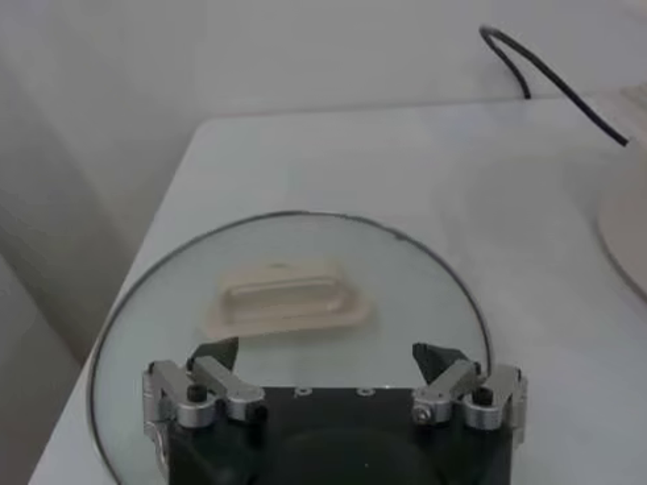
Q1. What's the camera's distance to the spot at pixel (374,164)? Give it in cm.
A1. 49.4 centimetres

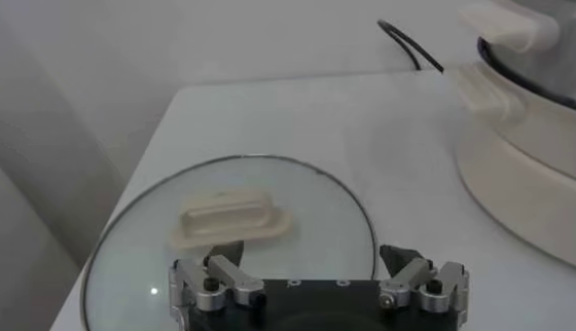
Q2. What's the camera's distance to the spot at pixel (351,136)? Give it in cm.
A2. 48.3 centimetres

